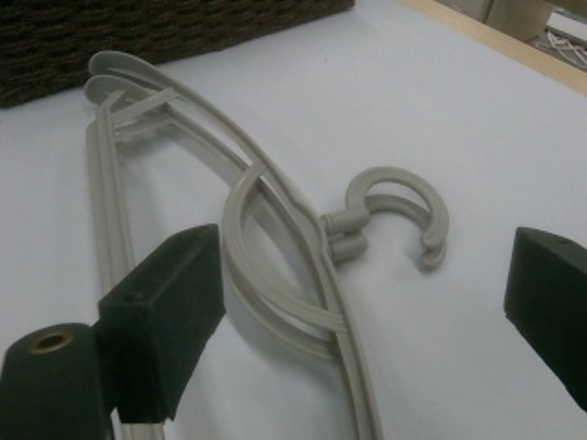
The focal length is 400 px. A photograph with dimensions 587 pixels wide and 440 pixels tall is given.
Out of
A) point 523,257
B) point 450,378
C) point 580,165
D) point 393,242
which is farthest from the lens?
point 580,165

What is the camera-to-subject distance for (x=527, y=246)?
0.088 metres

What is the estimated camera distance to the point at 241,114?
0.331 m

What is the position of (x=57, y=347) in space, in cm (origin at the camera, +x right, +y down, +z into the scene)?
(-3.6, 2.0, 6.4)

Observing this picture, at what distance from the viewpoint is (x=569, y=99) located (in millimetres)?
358

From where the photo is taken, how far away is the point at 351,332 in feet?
0.600

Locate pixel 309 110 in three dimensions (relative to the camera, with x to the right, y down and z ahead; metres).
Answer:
(0.014, -0.092, 0.337)

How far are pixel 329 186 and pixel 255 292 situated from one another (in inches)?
4.26

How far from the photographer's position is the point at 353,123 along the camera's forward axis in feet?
1.068

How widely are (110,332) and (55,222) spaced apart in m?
0.219

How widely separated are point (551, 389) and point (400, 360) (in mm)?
76

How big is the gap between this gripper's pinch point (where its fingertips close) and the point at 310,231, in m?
0.111

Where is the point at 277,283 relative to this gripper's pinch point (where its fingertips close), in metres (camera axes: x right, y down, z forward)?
(-0.027, 0.029, 0.117)

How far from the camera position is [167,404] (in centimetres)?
7.2

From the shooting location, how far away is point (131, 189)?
27.3 cm

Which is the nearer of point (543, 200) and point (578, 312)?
point (578, 312)

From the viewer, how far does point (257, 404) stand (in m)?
0.186

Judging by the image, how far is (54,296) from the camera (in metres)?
0.222

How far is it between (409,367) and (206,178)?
17.8 cm

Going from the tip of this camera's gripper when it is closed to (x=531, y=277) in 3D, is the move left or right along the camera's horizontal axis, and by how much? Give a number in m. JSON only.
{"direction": "right", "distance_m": 0.036}

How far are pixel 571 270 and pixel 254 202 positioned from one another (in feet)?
0.633

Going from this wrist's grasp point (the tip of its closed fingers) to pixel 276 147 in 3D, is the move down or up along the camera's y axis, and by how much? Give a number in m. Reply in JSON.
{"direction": "up", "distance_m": 0.061}

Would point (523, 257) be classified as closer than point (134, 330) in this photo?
No

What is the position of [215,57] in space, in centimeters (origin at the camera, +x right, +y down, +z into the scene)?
(-7.4, -15.6, 38.9)

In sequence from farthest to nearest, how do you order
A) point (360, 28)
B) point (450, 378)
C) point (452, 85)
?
point (360, 28) → point (452, 85) → point (450, 378)

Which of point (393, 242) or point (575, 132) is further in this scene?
point (575, 132)

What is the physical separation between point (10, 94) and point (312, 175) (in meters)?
0.241
